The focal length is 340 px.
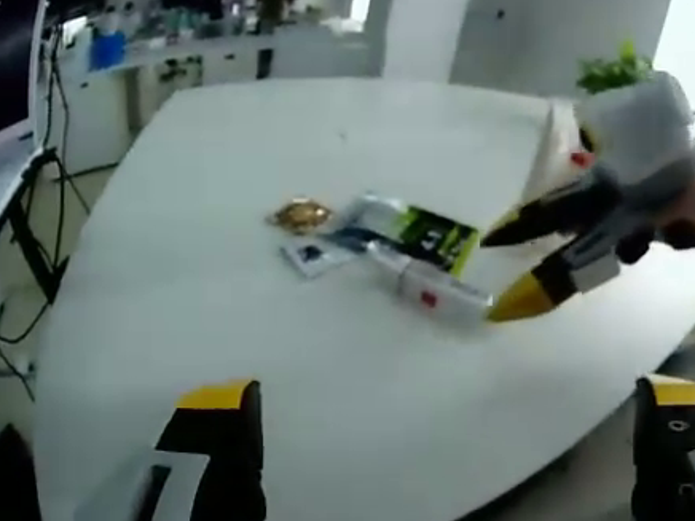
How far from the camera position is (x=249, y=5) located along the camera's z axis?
3.330 metres

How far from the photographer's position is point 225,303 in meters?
0.294

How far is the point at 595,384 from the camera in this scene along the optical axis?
221 mm

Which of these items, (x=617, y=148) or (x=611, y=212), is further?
(x=611, y=212)

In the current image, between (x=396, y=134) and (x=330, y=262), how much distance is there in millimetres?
398

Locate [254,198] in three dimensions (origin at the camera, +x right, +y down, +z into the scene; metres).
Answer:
(-0.124, -0.077, 0.426)

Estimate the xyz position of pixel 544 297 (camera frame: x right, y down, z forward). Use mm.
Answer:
(123, 25, 188)

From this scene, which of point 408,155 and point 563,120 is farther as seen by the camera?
point 408,155

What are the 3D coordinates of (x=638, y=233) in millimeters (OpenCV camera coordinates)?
(174, -14, 149)

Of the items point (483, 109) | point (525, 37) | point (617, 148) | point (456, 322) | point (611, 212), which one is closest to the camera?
point (617, 148)

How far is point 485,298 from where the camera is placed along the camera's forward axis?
0.269 metres

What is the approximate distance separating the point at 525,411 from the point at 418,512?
11.3 cm

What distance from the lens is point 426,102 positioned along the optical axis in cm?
86.4

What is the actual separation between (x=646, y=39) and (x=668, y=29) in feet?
0.695

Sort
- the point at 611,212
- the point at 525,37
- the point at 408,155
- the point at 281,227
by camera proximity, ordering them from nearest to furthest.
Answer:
the point at 611,212 < the point at 281,227 < the point at 408,155 < the point at 525,37

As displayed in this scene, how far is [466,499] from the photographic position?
0.552 feet

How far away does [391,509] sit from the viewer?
6.63 inches

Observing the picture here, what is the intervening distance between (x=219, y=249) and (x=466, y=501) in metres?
0.319

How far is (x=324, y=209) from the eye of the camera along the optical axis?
41.0 centimetres

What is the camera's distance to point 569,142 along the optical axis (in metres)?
0.279

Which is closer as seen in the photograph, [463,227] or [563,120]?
[563,120]

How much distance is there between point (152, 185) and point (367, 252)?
355 millimetres

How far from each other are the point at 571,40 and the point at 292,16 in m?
3.054
